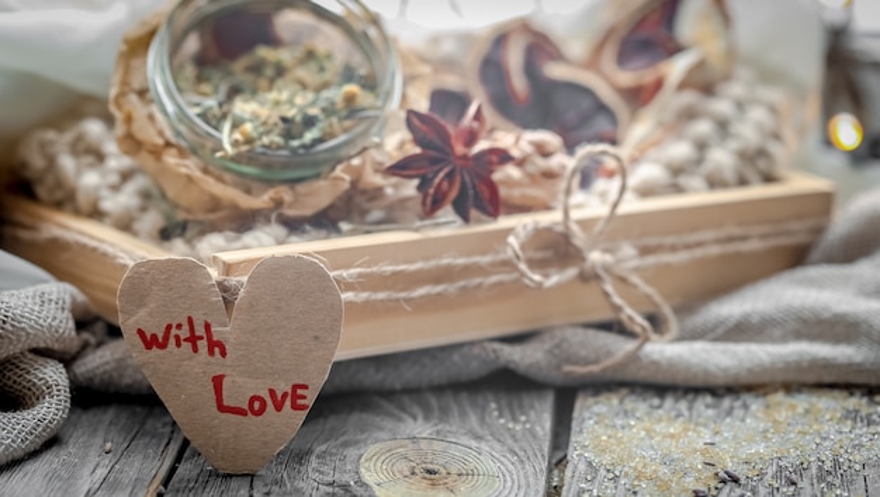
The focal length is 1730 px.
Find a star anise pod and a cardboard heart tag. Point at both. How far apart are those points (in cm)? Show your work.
Star anise pod: at (453, 164), depth ≈ 41.3 cm
Cardboard heart tag: at (232, 354), depth ≈ 37.7 cm
Gap in the image plane ≈ 6.5 cm
Depth gap = 41.3 − 37.7 = 3.6 cm
Distance = √(gap in the image plane² + depth gap²) = √(6.5² + 3.6²) = 7.4 cm
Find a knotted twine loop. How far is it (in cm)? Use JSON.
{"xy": [595, 263], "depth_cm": 43.2}
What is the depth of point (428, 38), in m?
0.481
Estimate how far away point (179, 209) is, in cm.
42.6
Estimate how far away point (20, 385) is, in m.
0.399
